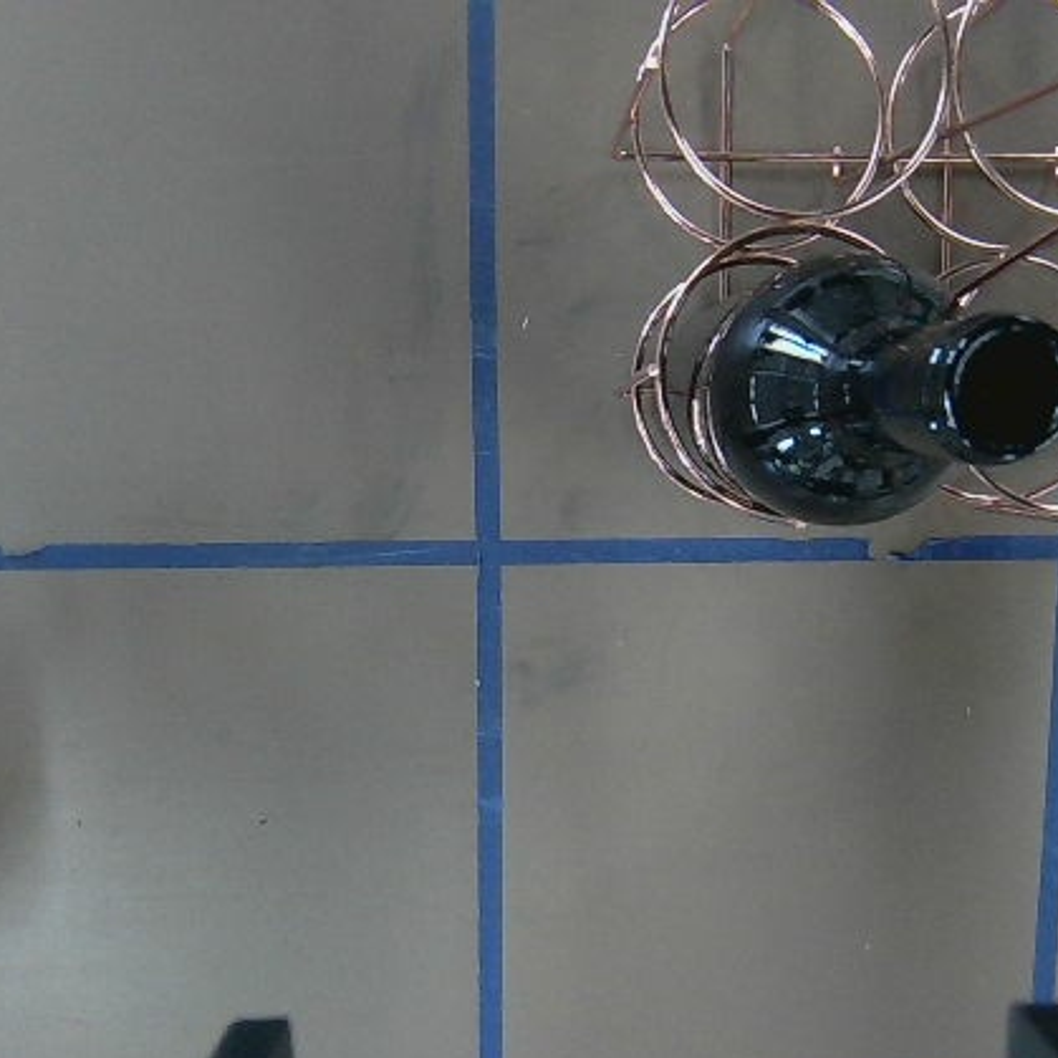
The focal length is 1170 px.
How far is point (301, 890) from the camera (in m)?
0.481
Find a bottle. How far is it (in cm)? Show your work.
Location: (844, 380)
Endpoints: (822, 258), (927, 494)
Apparent size = √((927 − 822)² + (494 − 258)²) = 258 px
Physical size ≈ 6.7 cm
Depth = focal length × physical size / apparent size = 1170 × 6.7 / 258 = 30.4 cm
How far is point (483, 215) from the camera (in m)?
0.448
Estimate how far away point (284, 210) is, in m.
0.444
